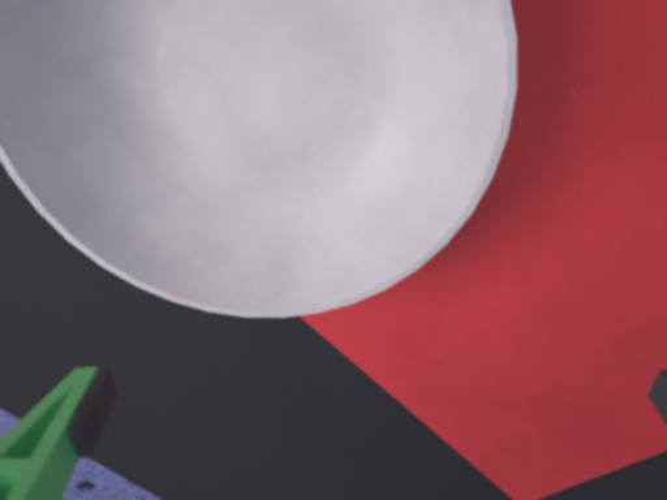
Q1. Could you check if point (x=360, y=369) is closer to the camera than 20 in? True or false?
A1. True

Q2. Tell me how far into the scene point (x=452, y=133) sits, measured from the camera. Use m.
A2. 0.193 m

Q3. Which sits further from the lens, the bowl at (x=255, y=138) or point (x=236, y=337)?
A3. Point (x=236, y=337)

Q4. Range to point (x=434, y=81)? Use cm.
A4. 19.1 cm

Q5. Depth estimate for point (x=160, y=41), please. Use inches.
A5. 7.8 in

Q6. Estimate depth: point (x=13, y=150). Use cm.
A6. 18.8 cm

